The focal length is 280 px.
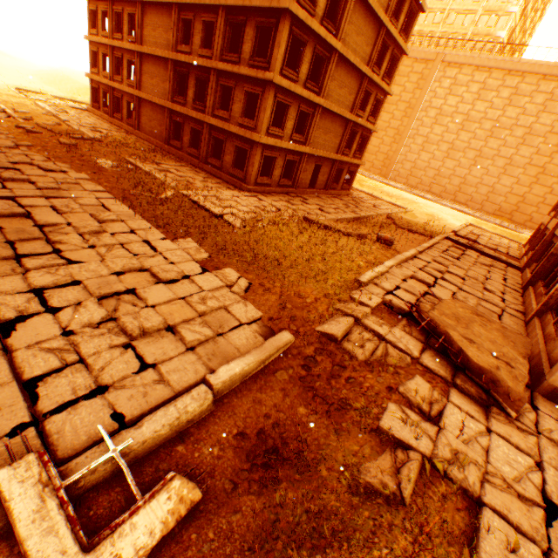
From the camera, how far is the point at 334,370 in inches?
258

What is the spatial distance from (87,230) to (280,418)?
831 cm

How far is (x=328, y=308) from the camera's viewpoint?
8.12 metres

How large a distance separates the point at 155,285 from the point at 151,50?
23.3 metres

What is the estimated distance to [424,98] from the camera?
43.9 meters

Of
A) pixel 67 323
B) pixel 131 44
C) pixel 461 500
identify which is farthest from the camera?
pixel 131 44

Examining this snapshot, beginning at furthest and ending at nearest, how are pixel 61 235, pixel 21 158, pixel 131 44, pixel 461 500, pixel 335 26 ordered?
pixel 131 44 > pixel 335 26 > pixel 21 158 > pixel 61 235 > pixel 461 500

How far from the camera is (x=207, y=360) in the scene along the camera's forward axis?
5879mm

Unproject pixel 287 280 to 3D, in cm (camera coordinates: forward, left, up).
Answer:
(924, -27, -4)

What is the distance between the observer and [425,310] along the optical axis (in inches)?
310

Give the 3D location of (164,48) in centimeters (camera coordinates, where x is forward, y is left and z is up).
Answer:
(2091, 859, 1728)

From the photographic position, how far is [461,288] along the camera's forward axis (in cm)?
1195

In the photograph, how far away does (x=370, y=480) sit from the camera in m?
4.16

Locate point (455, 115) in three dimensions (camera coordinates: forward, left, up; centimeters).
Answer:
(4212, -2666, 2468)

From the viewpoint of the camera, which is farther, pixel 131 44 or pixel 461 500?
pixel 131 44

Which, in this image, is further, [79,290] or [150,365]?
[79,290]

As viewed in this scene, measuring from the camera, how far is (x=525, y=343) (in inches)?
309

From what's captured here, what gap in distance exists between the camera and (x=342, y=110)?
2120 centimetres

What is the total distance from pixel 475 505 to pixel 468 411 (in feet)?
6.13

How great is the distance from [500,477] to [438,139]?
5176cm

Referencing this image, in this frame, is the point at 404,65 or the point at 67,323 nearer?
the point at 67,323

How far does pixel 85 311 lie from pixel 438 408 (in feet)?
25.0

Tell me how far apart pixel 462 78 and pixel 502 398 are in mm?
52039
